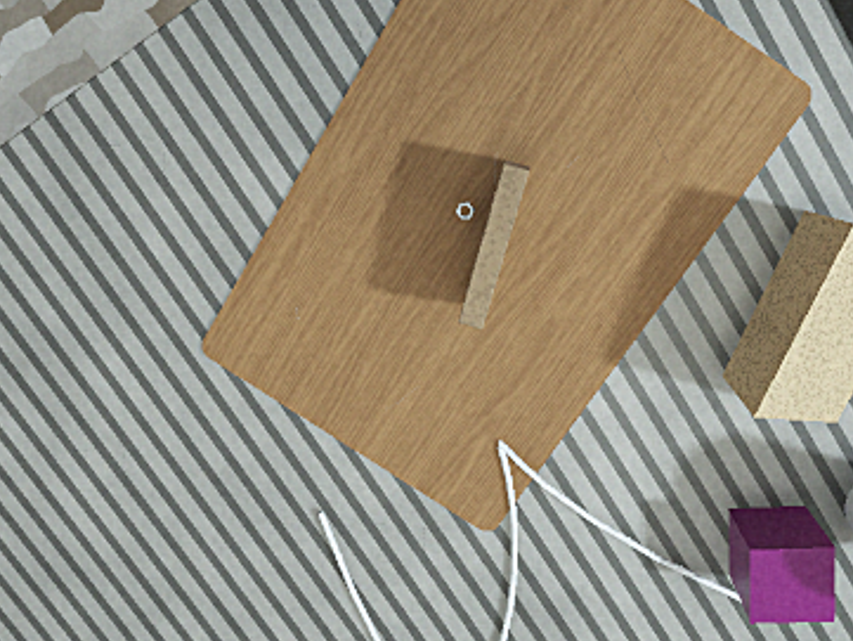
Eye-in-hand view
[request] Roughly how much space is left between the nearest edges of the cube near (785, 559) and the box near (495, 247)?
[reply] 8.2 inches
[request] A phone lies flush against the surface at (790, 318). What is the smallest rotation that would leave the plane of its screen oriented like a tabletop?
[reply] 89°
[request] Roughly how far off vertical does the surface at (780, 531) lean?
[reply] 0°
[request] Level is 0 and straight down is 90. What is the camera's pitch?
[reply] 73°
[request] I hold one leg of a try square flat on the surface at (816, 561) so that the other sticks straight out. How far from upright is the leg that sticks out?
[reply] 1°
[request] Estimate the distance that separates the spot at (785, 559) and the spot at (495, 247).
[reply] 10.0 inches
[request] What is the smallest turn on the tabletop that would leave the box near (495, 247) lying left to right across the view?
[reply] 75°
